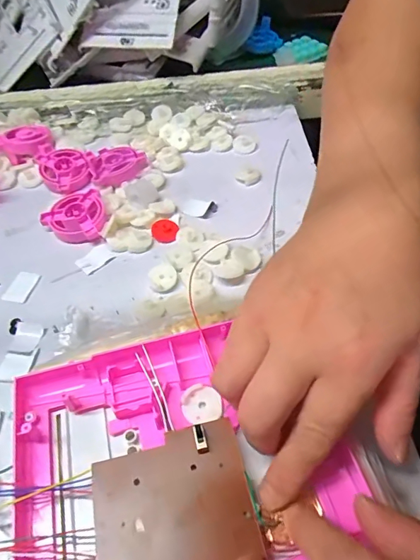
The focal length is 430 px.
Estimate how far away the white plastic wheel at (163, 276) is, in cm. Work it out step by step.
Opposite edges: (163, 263), (163, 294)
Real size ≈ 2.4 cm
Size in pixels = 294 - 263 = 31 px
Distance from the camera = focal length · real size / size in pixels = 430 · 2.4 / 31 = 33.3 cm
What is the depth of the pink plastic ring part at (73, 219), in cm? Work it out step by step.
Opposite edges: (39, 216), (108, 216)
Real size ≈ 6.0 cm
Size in pixels = 108 - 39 = 69 px
Distance from the camera = focal length · real size / size in pixels = 430 · 6.0 / 69 = 37.4 cm
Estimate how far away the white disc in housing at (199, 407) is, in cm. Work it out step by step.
Opposite edges: (180, 404), (223, 404)
Real size ≈ 2.4 cm
Size in pixels = 223 - 180 = 43 px
Distance from the camera = focal length · real size / size in pixels = 430 · 2.4 / 43 = 24.0 cm
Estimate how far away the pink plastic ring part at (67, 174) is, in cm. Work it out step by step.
Opposite edges: (38, 171), (91, 171)
Real size ≈ 5.1 cm
Size in pixels = 91 - 38 = 53 px
Distance from the camera = focal length · real size / size in pixels = 430 · 5.1 / 53 = 41.4 cm
